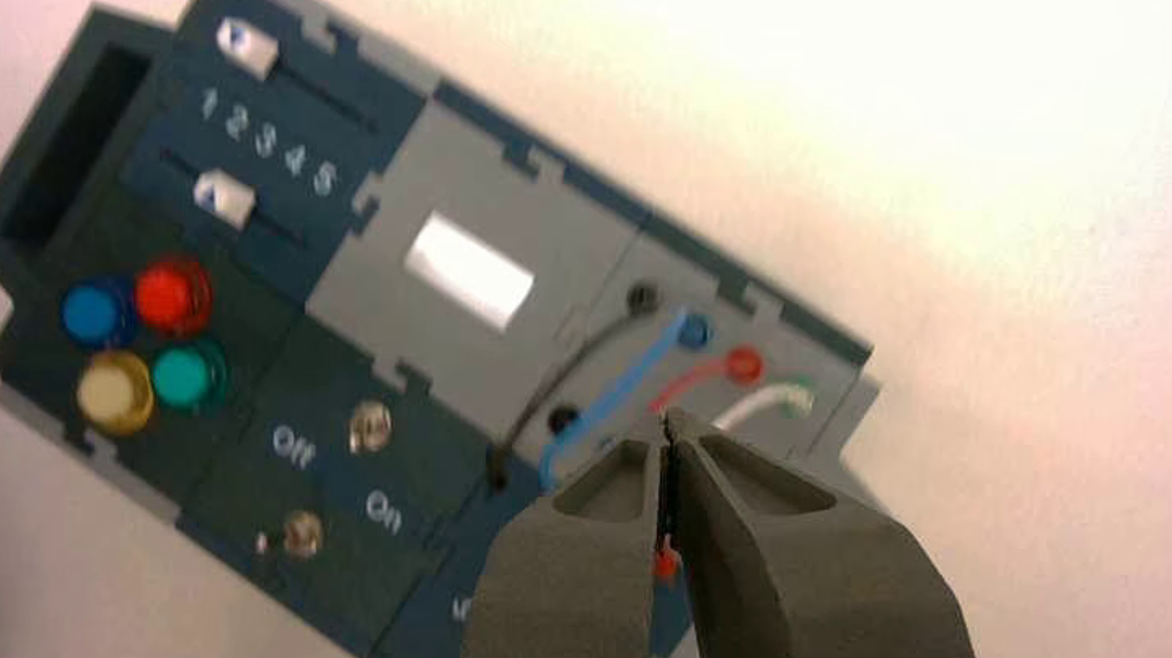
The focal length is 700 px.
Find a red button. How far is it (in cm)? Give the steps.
Location: (170, 285)
Endpoints: (173, 259), (173, 334)
Size in the image = 334 - 259 = 75 px
Real size: about 3.1 cm
Depth = focal length * real size / size in the image = 700 * 3.1 / 75 = 28.9 cm
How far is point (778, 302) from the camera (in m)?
0.263
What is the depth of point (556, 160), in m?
0.271
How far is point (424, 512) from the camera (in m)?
0.277
